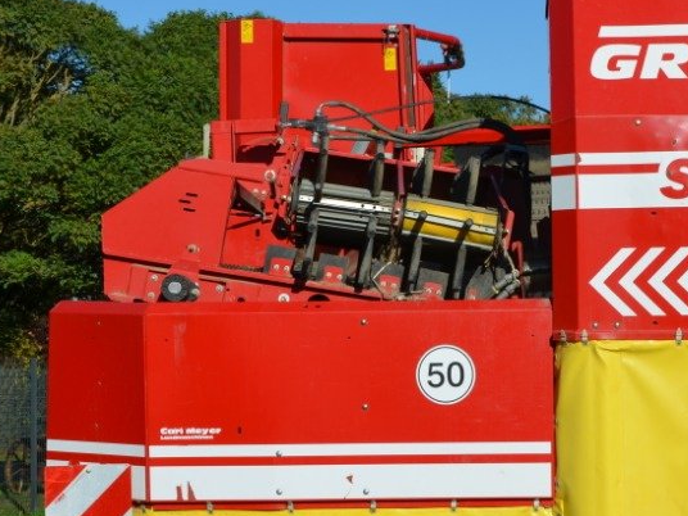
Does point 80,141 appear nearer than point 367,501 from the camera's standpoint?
No

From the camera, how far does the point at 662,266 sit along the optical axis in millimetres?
5709

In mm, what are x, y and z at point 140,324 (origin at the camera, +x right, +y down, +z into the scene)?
(-710, 233, 5934)

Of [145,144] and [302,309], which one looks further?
[145,144]

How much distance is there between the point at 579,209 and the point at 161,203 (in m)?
3.07

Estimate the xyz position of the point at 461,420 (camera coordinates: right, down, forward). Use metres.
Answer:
(0.41, 0.57, 5.83)

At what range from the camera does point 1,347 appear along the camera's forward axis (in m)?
25.7

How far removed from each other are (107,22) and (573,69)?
76.9ft

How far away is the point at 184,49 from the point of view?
24677mm

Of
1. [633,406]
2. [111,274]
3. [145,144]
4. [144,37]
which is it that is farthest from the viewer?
[144,37]

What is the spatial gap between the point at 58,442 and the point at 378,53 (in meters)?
4.49

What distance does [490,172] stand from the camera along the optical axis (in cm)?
797

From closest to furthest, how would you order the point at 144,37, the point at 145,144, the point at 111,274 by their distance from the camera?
the point at 111,274, the point at 145,144, the point at 144,37

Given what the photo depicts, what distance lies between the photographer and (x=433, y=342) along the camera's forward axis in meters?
5.85

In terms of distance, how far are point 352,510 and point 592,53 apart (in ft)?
5.93

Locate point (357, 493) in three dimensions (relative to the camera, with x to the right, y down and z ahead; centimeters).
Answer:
(5, 83, 586)

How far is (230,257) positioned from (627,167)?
9.34 feet

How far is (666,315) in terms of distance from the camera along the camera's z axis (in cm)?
570

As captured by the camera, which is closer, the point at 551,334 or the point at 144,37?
the point at 551,334

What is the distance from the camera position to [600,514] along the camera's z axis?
5.69 meters

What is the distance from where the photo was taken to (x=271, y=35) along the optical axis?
9799 mm

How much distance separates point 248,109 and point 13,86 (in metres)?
18.4

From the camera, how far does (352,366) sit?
588 centimetres
